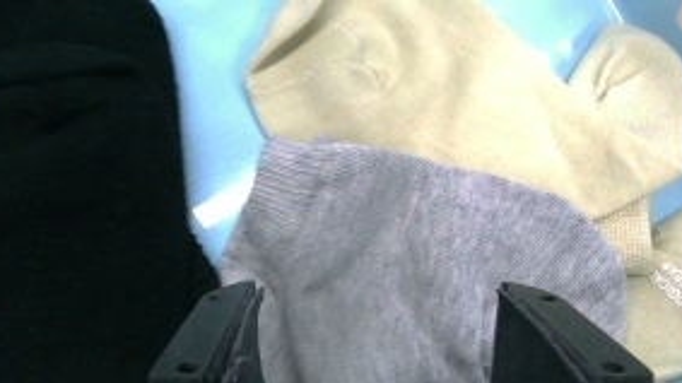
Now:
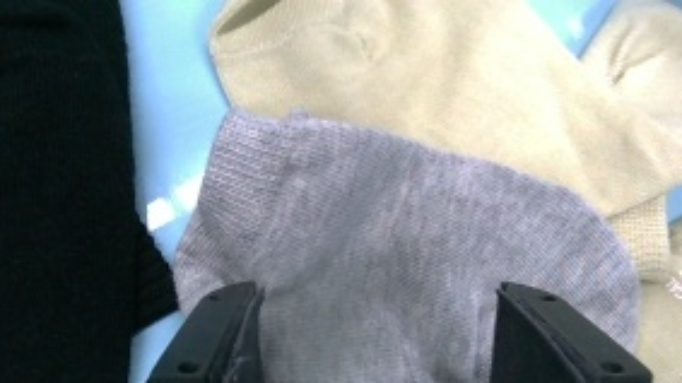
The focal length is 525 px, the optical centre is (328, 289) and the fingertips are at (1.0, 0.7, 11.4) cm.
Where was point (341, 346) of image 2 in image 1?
[364, 333]
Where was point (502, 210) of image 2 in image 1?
[500, 215]
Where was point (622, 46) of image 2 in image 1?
[605, 70]
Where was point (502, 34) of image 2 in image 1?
[497, 64]
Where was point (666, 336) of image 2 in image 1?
[651, 321]
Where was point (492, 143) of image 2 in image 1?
[491, 157]
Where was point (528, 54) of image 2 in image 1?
[521, 79]
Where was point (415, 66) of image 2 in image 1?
[422, 93]
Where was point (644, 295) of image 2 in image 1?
[631, 286]
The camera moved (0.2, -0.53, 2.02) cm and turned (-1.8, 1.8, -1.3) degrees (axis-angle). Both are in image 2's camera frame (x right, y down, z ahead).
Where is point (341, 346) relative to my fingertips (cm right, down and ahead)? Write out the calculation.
Same point in image 1: (364, 333)
Lens distortion: small
Without the rotation = (364, 333) rotated by (1.8, -1.8, 1.3) degrees = (347, 317)
Disparity in y = 317 − 346 = -29 px
Pixels from centre = 317 − 289 = 28 px
Depth = (focal length × move down − pixels from centre × move ahead) / disparity = (525 × (-0.53) − 28 × 2.02) / (-29) = (-278.25 − 56.56) / (-29) = -334.81 / (-29) = 11.5 cm
Right of the camera = (x − centre x) × depth / focal length = (341 − 328) × 11.5 / 525 = 0.3 cm
Down from the camera = (y − centre y) × depth / focal length = (346 − 289) × 11.5 / 525 = 1.2 cm
Offset = (right, down, depth) − fingertips = (0.3, 1.2, 11.5) − (1.0, 0.7, 11.4) = (-0.7, 0.5, 0.1) cm
Between the fingers? yes
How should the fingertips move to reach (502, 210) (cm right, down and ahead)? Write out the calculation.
Same point in image 1: (500, 215)
Lens distortion: small
Without the rotation = (500, 215) rotated by (1.8, -1.8, 1.3) degrees = (484, 203)
Disparity in x = 484 − 502 = -18 px
Pixels from centre = 484 − 328 = 156 px
Depth = (focal length × move right − pixels from centre × move ahead) / disparity = (525 × 0.2 − 156 × 2.02) / (-18) = (105 − 315.12) / (-18) = -210.12 / (-18) = 11.7 cm
Right of the camera = (x − centre x) × depth / focal length = (502 − 328) × 11.7 / 525 = 3.9 cm
Down from the camera = (y − centre y) × depth / focal length = (210 − 289) × 11.7 / 525 = -1.8 cm
Offset = (right, down, depth) − fingertips = (3.9, -1.8, 11.7) − (1.0, 0.7, 11.4) = (2.9, -2.5, 0.3) cm
Between the fingers? no
